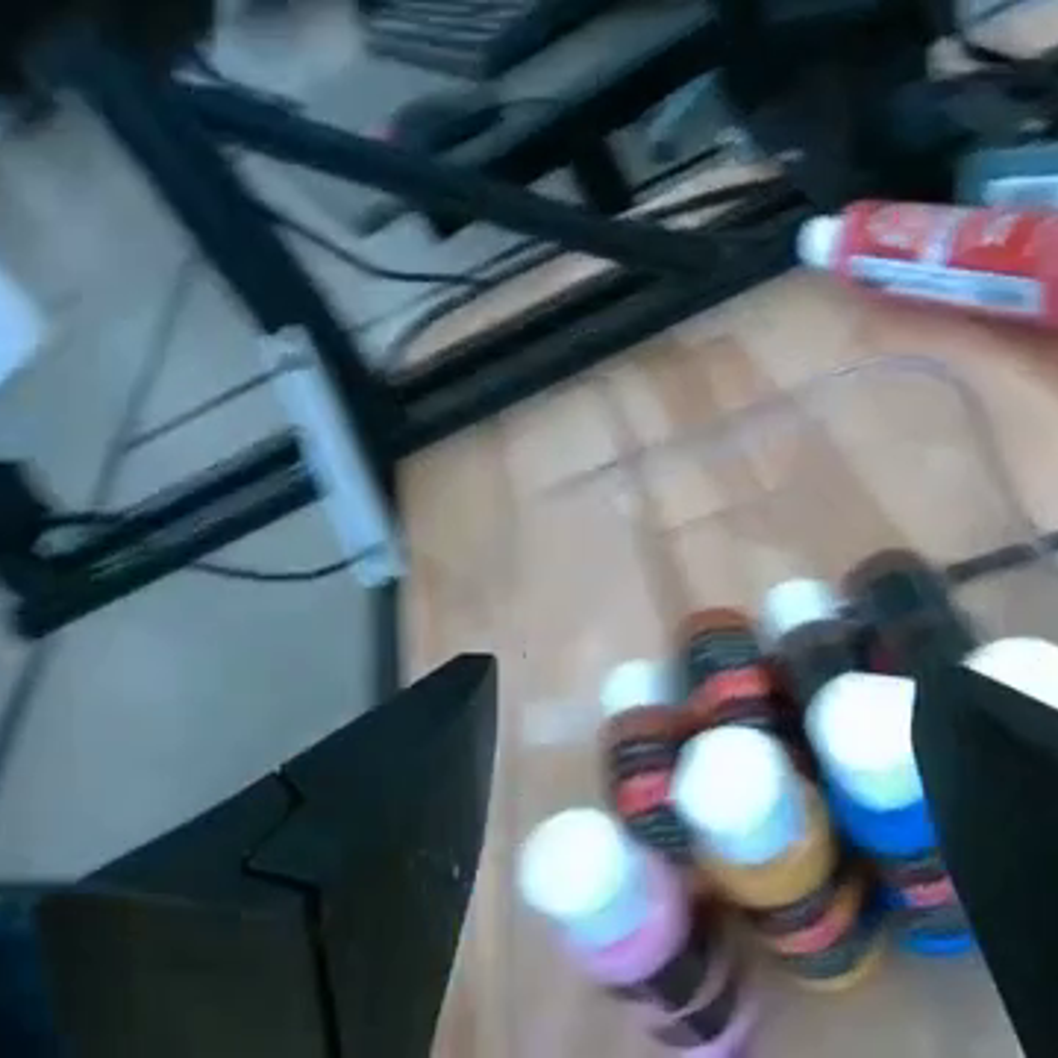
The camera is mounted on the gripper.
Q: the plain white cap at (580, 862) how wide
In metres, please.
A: roughly 0.033 metres
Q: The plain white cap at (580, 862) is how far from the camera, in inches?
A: About 8.9 inches from the camera.
